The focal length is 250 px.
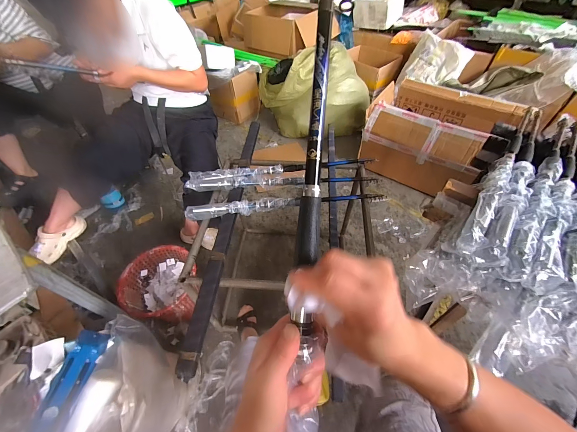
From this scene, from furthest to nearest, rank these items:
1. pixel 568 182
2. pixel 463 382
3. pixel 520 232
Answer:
pixel 568 182 > pixel 520 232 > pixel 463 382

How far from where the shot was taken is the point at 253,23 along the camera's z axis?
1985 millimetres

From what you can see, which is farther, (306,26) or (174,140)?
(306,26)

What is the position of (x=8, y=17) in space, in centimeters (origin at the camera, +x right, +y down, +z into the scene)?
(-113.2, -80.4, 102.9)

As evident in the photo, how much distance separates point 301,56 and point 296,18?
0.54m

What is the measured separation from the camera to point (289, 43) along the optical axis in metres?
1.93

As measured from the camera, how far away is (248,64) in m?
1.83

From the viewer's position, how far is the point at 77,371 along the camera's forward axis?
569 millimetres

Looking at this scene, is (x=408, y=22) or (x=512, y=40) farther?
(x=408, y=22)

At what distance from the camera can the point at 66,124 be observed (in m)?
1.43

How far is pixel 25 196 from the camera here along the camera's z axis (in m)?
1.39

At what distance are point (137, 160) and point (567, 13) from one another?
249.5 centimetres

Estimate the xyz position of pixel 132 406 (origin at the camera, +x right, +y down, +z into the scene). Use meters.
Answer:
(-0.355, 0.433, 0.578)

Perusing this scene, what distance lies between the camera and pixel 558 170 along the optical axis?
572 mm

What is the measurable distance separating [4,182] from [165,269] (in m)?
0.93

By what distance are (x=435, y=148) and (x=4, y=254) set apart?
1.55 m

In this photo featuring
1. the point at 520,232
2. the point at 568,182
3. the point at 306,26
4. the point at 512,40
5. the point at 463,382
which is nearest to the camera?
the point at 463,382

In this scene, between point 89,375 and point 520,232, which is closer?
point 520,232

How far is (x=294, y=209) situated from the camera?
1.45 m

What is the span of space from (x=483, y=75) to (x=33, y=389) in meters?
2.32

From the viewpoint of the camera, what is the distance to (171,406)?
77.8cm

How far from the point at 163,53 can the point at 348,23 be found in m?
1.75

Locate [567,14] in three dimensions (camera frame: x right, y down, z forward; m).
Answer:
(1.634, -1.180, 1.489)
